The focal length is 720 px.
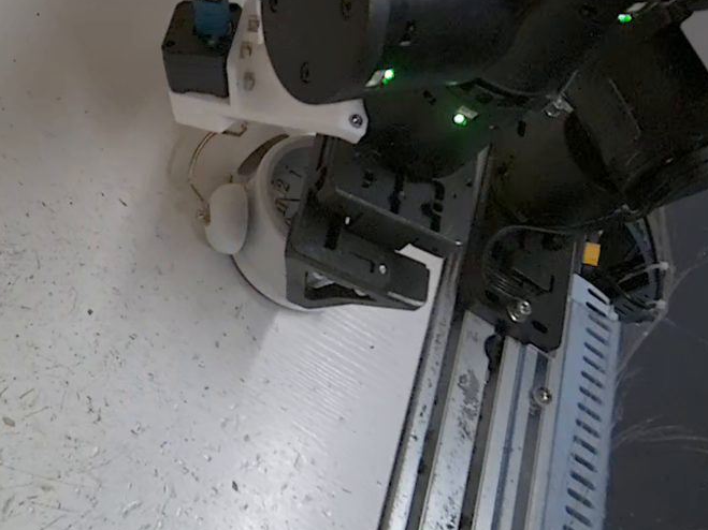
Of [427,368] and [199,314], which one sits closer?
[199,314]

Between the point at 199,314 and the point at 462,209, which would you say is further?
the point at 199,314

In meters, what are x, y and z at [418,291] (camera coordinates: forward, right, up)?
(0.357, 0.025, -0.012)

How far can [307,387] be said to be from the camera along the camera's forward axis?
403 mm

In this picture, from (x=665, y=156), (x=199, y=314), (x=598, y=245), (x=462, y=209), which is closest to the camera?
(x=462, y=209)

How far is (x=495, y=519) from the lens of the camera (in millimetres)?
433

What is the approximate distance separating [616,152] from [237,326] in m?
0.23

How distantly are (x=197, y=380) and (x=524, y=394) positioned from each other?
210mm

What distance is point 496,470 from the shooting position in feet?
1.47

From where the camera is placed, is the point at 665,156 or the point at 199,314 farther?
the point at 665,156

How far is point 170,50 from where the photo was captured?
0.994ft

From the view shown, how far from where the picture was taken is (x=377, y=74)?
0.23m

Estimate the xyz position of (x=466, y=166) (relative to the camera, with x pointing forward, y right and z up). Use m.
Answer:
(0.344, 0.043, 0.040)

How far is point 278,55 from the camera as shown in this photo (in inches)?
9.60

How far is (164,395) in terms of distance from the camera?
0.35 m

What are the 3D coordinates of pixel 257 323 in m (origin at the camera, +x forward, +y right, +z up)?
(0.402, -0.056, -0.031)

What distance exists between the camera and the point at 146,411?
345 millimetres

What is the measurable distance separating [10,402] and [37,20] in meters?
0.22

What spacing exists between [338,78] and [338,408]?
22.4cm

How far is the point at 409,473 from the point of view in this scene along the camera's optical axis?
41.7cm

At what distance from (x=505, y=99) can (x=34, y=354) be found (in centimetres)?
22.8

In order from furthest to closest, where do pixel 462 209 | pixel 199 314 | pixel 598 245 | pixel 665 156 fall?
pixel 598 245 > pixel 665 156 > pixel 199 314 > pixel 462 209

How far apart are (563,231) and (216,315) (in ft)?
0.81
